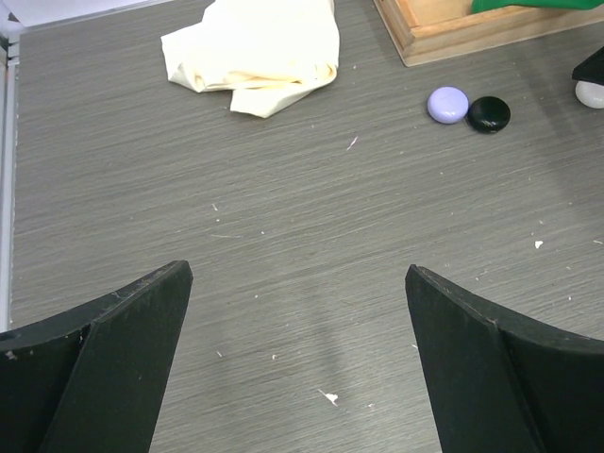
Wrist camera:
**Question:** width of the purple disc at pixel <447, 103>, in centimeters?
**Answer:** 4.9 cm, roughly.

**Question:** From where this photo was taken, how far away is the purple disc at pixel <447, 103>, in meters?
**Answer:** Depth: 0.452 m.

